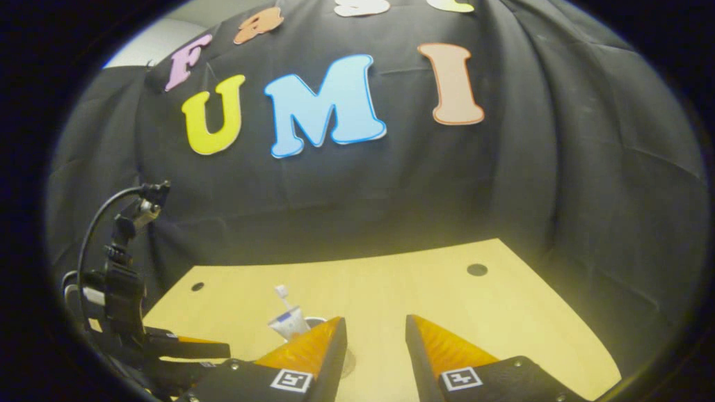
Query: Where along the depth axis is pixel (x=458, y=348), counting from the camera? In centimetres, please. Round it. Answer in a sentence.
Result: The camera is separated from pixel (x=458, y=348) by 8 centimetres.
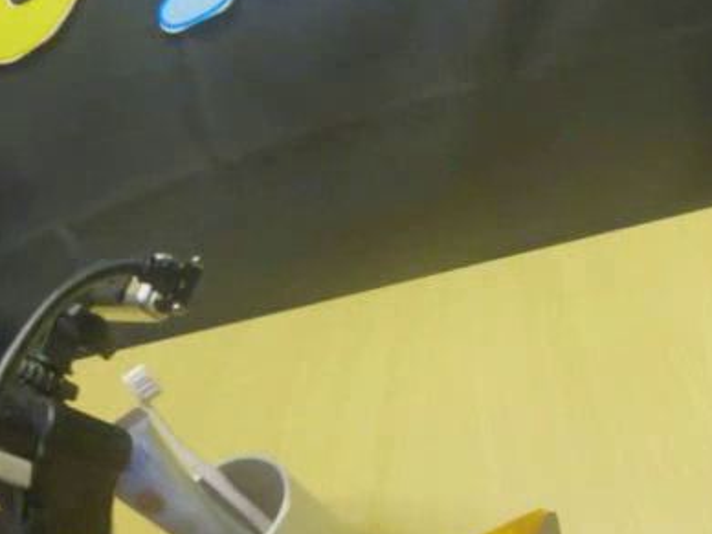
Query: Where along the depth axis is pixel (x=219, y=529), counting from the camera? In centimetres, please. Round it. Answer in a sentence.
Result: The camera is separated from pixel (x=219, y=529) by 25 centimetres.
